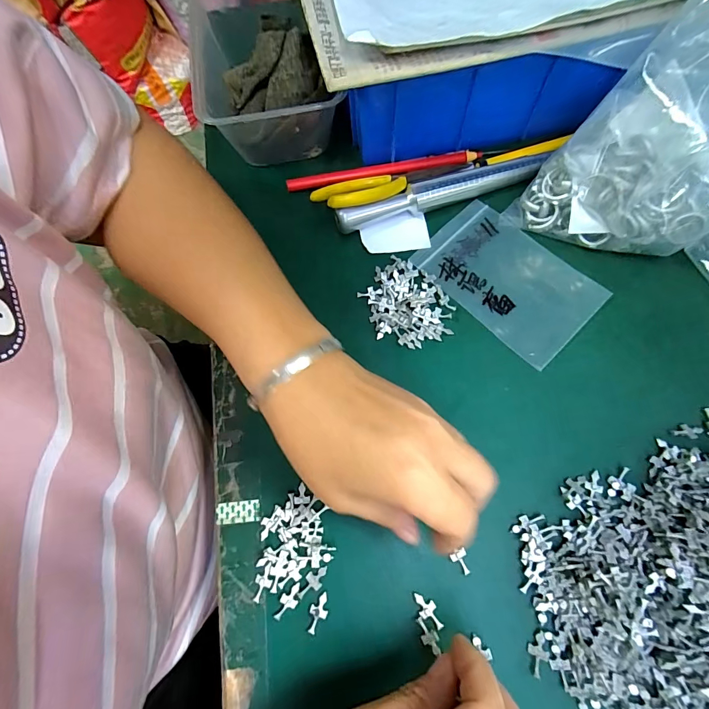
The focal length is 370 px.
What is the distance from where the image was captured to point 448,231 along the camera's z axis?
291 mm

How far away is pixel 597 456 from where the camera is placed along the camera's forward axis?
237 millimetres

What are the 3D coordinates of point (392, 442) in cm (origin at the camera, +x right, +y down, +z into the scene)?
(1.6, 3.8, 16.0)

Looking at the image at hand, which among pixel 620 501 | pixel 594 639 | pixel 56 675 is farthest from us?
pixel 620 501

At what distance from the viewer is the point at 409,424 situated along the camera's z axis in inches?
6.63

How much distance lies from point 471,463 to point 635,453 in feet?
0.443

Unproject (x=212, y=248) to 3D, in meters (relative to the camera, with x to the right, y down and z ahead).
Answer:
(-0.075, -0.056, 0.196)

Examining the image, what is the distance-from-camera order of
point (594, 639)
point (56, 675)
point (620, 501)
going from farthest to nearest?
point (620, 501) > point (594, 639) > point (56, 675)

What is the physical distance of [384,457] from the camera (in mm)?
158

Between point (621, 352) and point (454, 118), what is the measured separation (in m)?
0.212

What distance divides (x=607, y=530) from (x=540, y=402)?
0.081 meters

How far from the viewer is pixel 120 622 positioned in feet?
0.579

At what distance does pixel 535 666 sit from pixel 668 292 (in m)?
0.262

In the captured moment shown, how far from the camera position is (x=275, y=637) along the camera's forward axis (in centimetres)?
21.2

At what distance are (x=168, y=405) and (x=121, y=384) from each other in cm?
4.5

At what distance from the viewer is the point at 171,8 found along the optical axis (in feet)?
4.198

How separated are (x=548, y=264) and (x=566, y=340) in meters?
0.061

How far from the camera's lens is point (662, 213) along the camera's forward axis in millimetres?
231

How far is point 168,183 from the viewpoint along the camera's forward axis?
202mm

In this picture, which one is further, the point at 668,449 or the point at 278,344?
the point at 668,449

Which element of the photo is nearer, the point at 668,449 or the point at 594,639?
the point at 594,639

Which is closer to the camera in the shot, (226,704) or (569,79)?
(226,704)

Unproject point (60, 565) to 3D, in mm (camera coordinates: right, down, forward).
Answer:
(-128, 92, 162)
